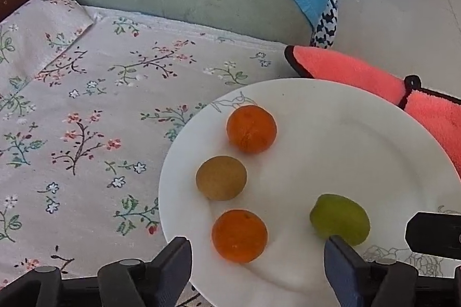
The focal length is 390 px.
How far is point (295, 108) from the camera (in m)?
0.298
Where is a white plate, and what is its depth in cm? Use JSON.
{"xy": [344, 141], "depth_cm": 28.7}
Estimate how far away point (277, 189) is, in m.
0.255
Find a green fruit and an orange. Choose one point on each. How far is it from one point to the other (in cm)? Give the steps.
Green fruit: pixel (336, 215), depth ≈ 21.8 cm
Orange: pixel (240, 234), depth ≈ 20.5 cm
Offset in the image plane ≈ 5.5 cm
Depth offset = 21.8 − 20.5 = 1.3 cm
Distance = √(offset in the image plane² + depth offset²) = √(5.5² + 1.3²) = 5.7 cm
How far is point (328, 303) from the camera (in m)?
0.201
